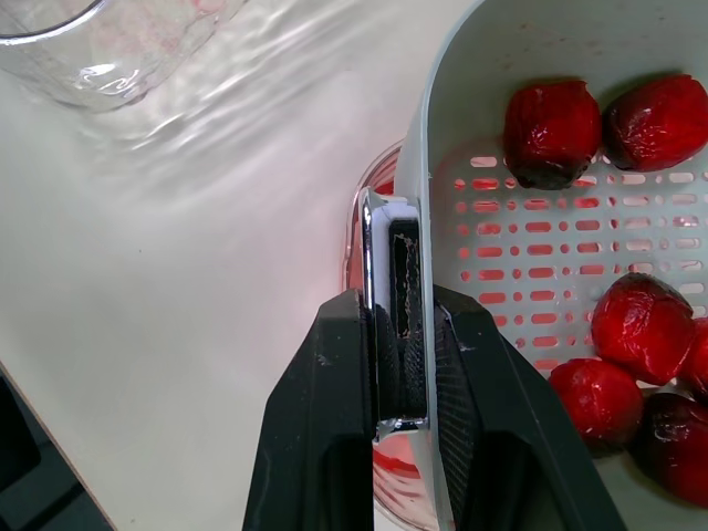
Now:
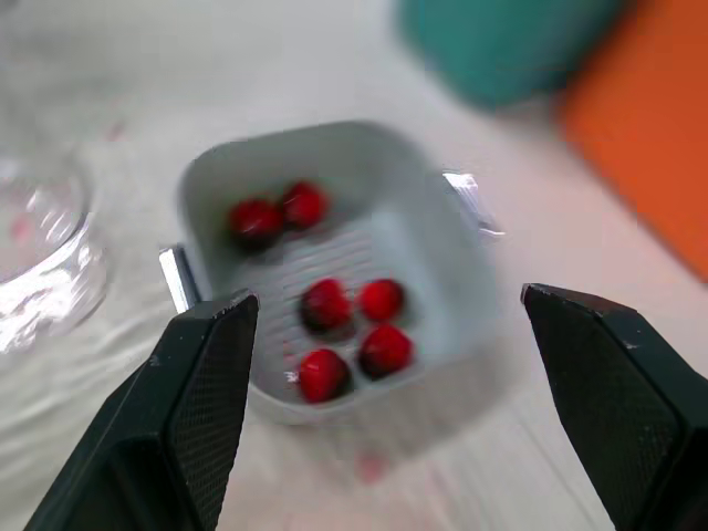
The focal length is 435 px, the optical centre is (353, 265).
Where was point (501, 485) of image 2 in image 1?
hidden
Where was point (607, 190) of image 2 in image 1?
out of view
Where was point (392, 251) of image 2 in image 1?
out of view
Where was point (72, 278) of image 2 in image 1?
out of view
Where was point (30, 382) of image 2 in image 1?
[216, 63]
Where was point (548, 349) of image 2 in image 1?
on the gripper
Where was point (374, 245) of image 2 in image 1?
out of view
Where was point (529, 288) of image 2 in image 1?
on the gripper
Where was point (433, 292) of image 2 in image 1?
out of view
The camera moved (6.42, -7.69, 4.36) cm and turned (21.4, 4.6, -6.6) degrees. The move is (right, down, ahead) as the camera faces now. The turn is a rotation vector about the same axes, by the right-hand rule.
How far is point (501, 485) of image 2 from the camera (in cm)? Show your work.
Same point in image 1: hidden, so can't triangulate
Depth ≈ 21.9 cm
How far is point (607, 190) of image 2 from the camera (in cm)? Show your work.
Same point in image 1: out of view, so can't triangulate
Depth ≈ 33.7 cm
